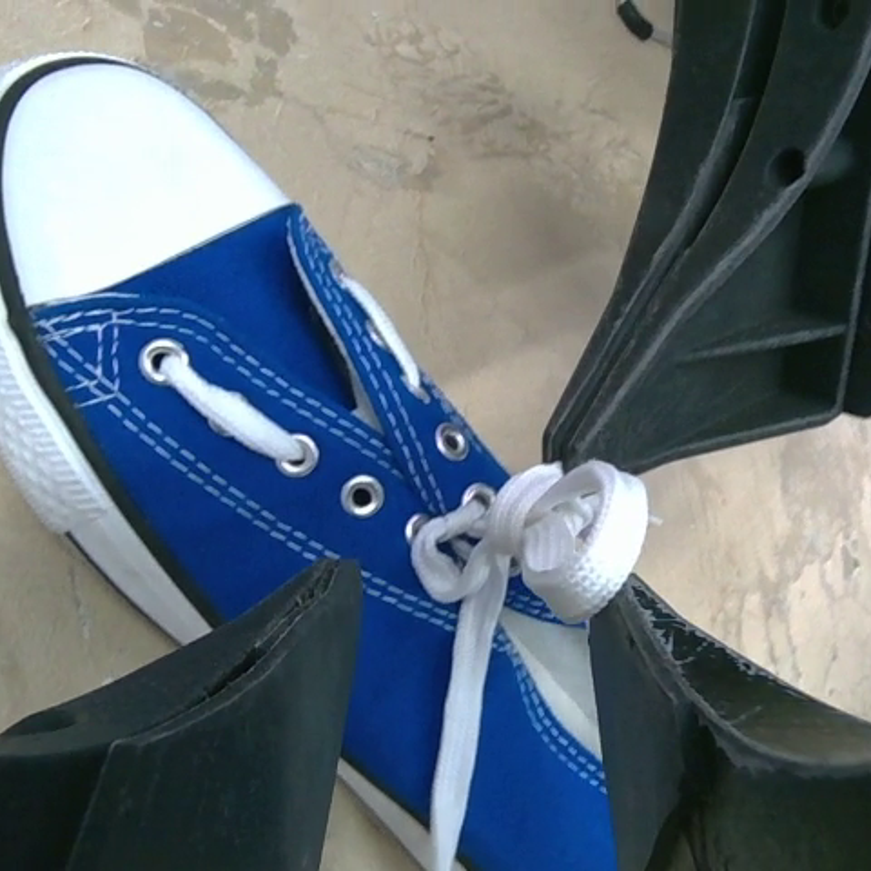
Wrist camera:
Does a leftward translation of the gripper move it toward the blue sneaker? yes
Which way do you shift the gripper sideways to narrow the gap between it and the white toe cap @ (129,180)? left
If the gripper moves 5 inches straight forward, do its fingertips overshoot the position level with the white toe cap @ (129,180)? yes
